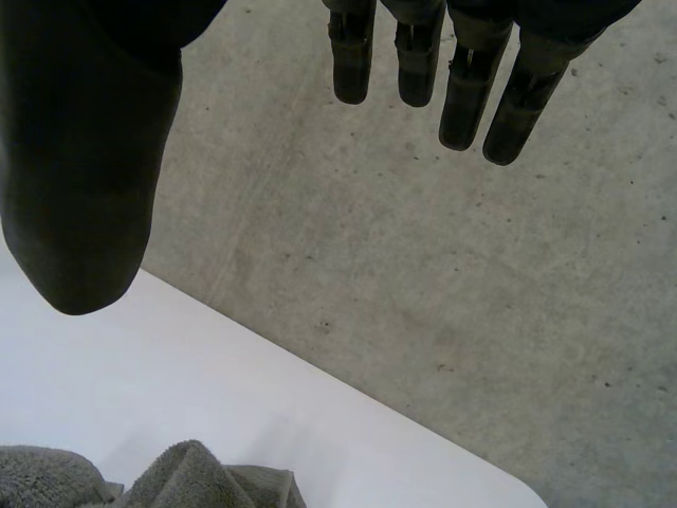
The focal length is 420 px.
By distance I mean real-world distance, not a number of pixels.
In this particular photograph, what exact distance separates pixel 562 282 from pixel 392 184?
299mm

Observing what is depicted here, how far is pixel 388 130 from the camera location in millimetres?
656

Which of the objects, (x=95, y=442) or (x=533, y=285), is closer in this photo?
(x=95, y=442)

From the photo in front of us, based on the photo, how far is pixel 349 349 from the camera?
0.714 m

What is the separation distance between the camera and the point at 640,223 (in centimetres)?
60.0

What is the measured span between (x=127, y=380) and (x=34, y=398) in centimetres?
9.6

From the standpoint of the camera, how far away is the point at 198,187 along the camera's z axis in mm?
732

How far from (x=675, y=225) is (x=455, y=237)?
0.306 meters

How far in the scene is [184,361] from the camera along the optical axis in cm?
57.1

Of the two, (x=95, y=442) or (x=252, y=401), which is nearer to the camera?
(x=95, y=442)

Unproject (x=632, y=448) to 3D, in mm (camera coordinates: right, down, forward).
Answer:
(463, 308, 643)

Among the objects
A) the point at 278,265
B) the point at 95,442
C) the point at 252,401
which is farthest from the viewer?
the point at 278,265

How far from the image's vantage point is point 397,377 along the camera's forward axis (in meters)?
0.704

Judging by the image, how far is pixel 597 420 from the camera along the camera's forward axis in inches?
25.52

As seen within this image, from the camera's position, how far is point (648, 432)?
0.635 metres

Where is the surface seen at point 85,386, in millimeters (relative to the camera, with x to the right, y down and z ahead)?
(-272, 149, 451)

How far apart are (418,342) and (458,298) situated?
0.098 metres

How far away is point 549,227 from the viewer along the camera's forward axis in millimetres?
626

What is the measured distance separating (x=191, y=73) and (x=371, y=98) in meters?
0.314

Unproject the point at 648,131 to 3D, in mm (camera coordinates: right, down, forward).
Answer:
(444, -168, 583)

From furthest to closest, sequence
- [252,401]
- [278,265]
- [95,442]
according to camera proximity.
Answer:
[278,265]
[252,401]
[95,442]

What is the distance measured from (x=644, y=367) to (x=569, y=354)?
0.107m

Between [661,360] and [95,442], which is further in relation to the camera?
[661,360]
